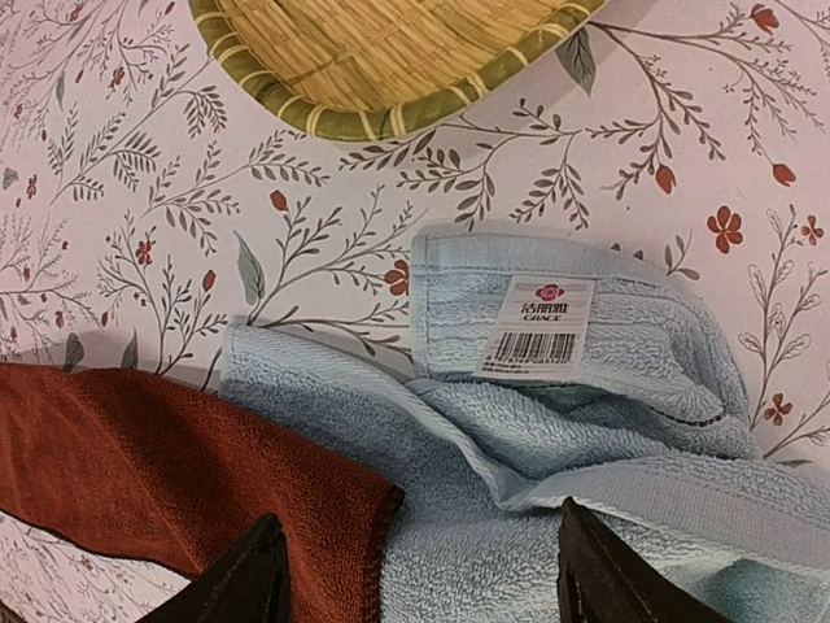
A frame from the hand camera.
Say the light blue towel at pixel [646, 440] is blown leftward. Does it drift toward the middle or the edge of the image?
A: the edge
B: the middle
B
If the robot turns its camera a little to the right, does the light blue towel at pixel [646, 440] move toward the middle of the view?
A: yes
B: no
A
